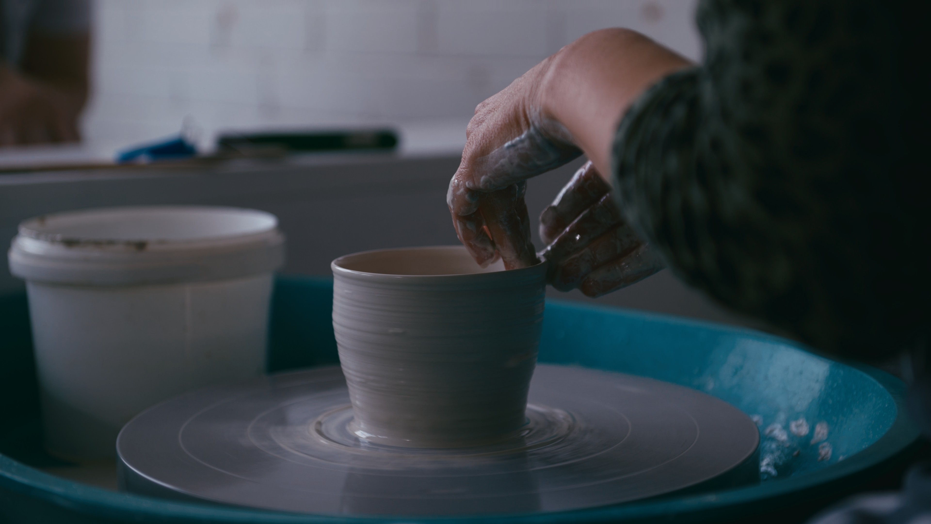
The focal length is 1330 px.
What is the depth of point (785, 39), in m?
0.51
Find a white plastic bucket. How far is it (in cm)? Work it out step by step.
Position in the image: (141, 310)
Edge pixels: (39, 376), (276, 225)
Apparent size = sqrt((276 - 39)^2 + (376 - 225)^2) = 281 px
Physical size ≈ 16.8 cm
Depth = focal length * physical size / apparent size = 1330 * 16.8 / 281 = 79.5 cm
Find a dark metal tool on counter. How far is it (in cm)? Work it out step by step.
Position in the image: (310, 142)
Edge pixels: (217, 142), (397, 140)
Apparent size = sqrt((397 - 217)^2 + (142 - 140)^2) = 180 px
Physical size ≈ 16.4 cm
Depth = focal length * physical size / apparent size = 1330 * 16.4 / 180 = 121.2 cm
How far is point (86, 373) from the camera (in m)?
0.79
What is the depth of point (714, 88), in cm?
52.8
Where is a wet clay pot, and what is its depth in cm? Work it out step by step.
Position in the image: (436, 345)
Edge pixels: (333, 285), (525, 399)
Apparent size = sqrt((525 - 333)^2 + (399 - 285)^2) = 223 px
Physical size ≈ 11.3 cm
Depth = focal length * physical size / apparent size = 1330 * 11.3 / 223 = 67.4 cm
